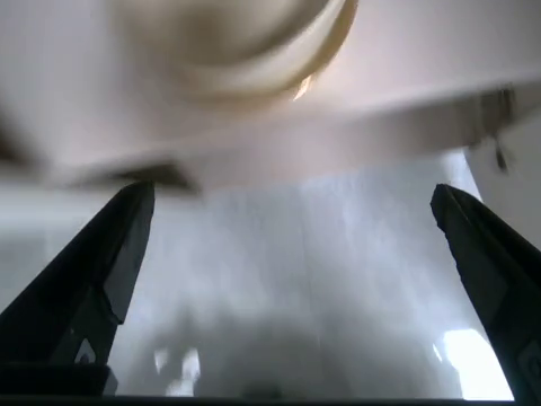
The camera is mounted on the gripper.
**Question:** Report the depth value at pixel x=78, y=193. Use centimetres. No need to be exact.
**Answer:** 33

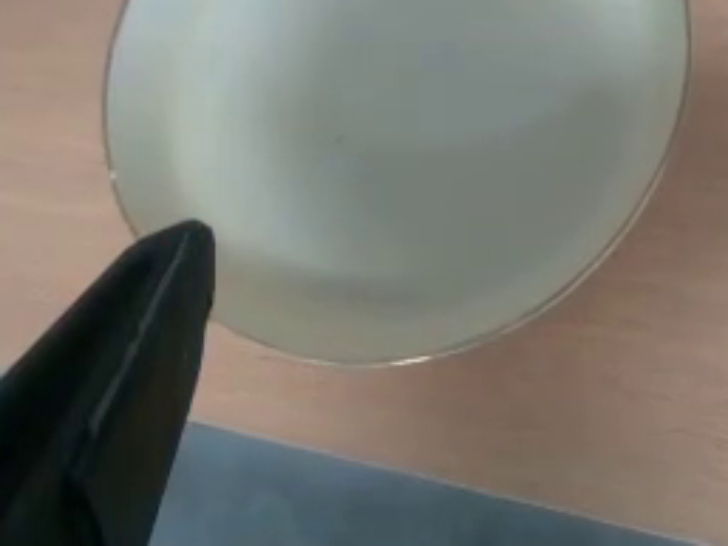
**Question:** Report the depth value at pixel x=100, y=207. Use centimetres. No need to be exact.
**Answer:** 25

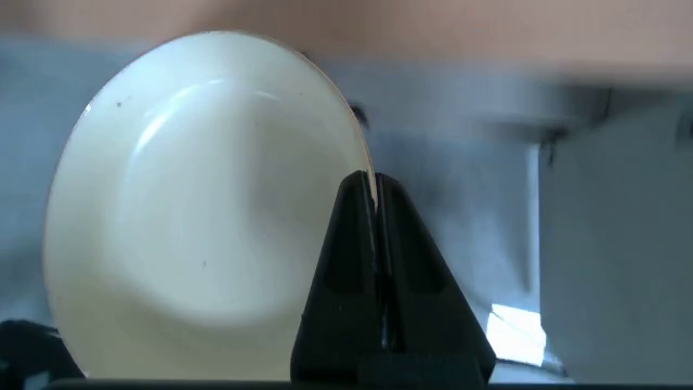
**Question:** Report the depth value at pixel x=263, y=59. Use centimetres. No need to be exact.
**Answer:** 14

